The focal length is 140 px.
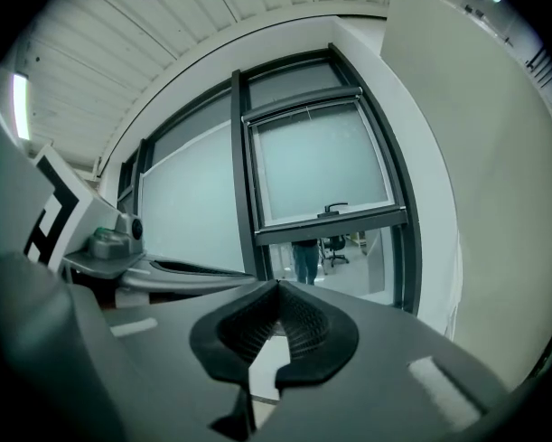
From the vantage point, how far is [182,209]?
1.780 meters

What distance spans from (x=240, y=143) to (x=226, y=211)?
783 millimetres

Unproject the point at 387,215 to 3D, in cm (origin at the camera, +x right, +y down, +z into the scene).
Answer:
(87.8, -3.4, 90.2)

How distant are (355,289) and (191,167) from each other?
2586 millimetres

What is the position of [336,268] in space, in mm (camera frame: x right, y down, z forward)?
(599, 480, 1257)

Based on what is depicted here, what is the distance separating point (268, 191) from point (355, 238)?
95.0 centimetres

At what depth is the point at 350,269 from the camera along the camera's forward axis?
4.000ft

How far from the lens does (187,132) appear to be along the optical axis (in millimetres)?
1788

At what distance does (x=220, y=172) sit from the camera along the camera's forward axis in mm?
1542

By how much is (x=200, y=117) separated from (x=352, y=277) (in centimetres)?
303.3

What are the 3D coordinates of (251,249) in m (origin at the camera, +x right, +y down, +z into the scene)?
(-0.234, 0.279, 1.289)

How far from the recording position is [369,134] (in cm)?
97.0

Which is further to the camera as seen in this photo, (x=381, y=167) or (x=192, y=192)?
(x=192, y=192)

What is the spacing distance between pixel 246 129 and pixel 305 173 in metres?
0.867

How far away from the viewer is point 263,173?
1.308 m

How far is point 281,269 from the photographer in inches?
55.58

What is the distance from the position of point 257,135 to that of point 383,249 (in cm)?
175.3

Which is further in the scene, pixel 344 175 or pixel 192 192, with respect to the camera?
pixel 192 192

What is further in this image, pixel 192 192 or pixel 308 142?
pixel 192 192

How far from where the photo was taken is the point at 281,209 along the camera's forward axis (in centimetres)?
125.8

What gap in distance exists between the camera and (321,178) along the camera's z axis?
1135 millimetres
